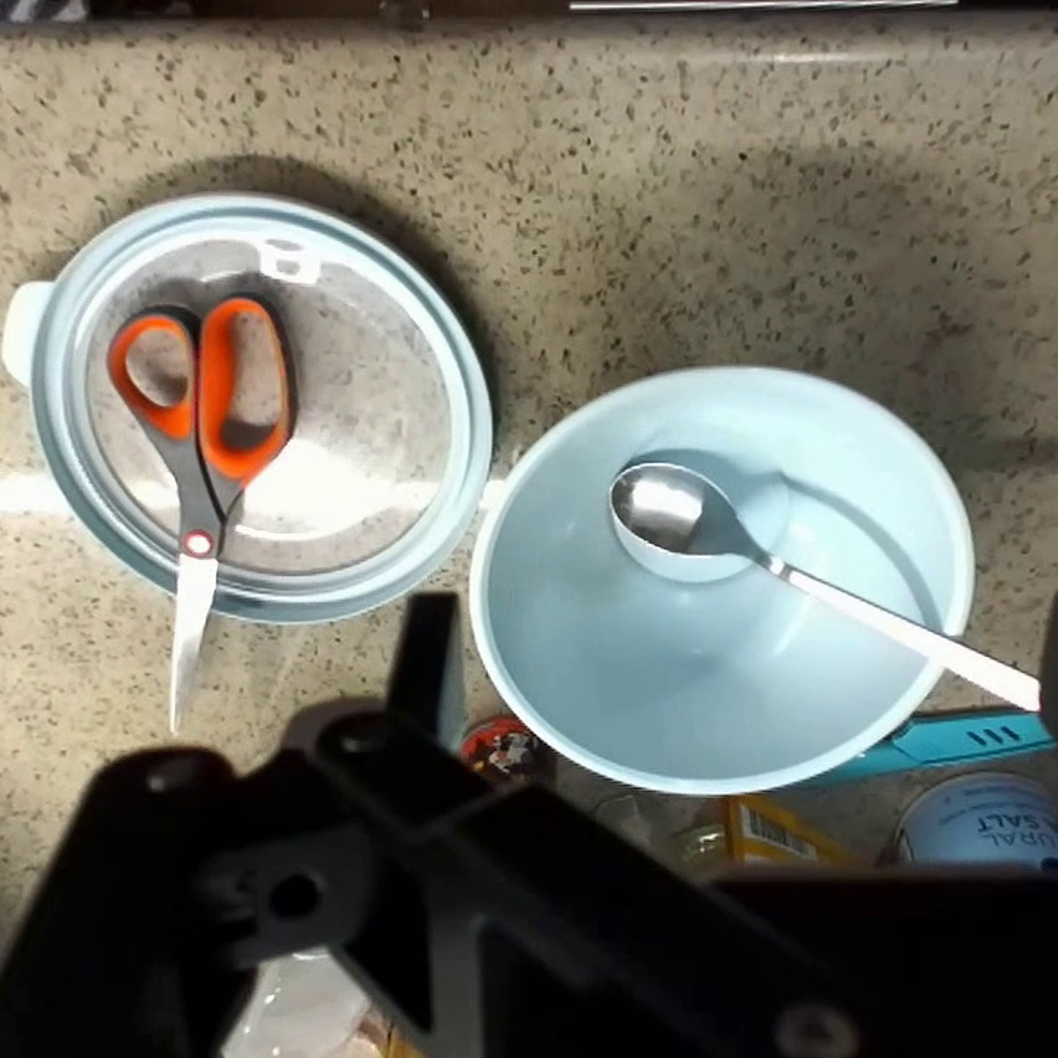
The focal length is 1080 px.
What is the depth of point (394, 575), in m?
0.478
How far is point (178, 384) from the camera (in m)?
0.436
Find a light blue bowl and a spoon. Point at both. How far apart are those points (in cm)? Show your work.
Light blue bowl: pixel (704, 685), depth ≈ 46.0 cm
Spoon: pixel (672, 509), depth ≈ 45.0 cm
Offset in the image plane ≈ 7.7 cm
Depth offset = 46.0 − 45.0 = 1.0 cm
Total distance = √(offset in the image plane² + depth offset²) = √(7.7² + 1.0²) = 7.8 cm
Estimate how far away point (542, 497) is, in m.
0.404
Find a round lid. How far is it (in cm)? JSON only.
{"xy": [351, 516], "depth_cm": 47.4}
